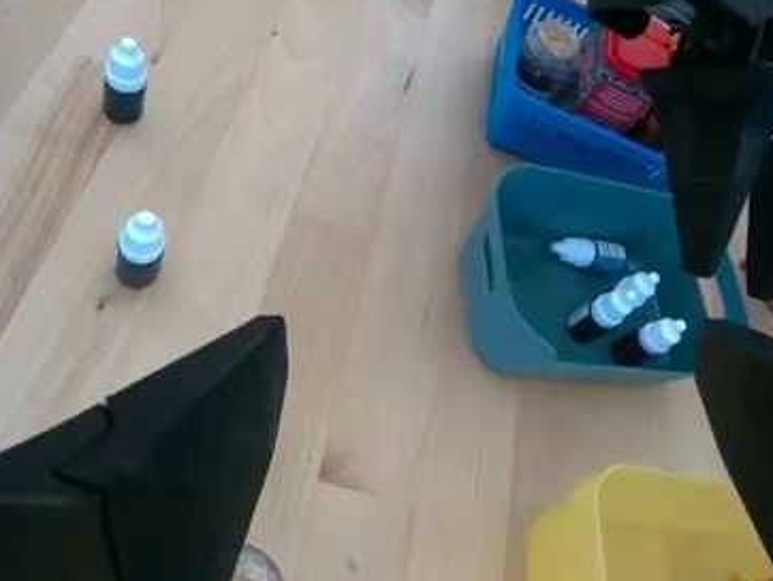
[request] quick check: the blue basket near (x=539, y=131) left or right of the tool tip
[reply] Right.
[request] How should I move — left/right, up/down — so the gripper aims at the yellow tray near (x=643, y=547)? Use millimeters.
[reply] Right: 95 mm; down: 218 mm.
[request] How far ahead of the fingertips is the yellow tray near (x=643, y=547), measured along the gripper's pointing direction? Use millimeters.
[reply] 176 mm.
